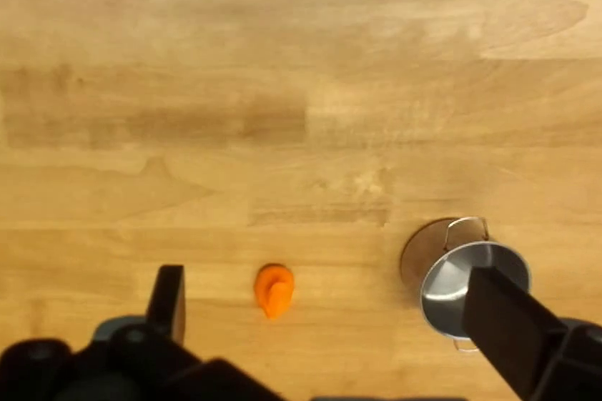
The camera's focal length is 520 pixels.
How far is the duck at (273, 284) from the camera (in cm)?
50.1
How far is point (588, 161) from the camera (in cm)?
47.9
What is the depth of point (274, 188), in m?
0.492
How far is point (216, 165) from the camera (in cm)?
48.5
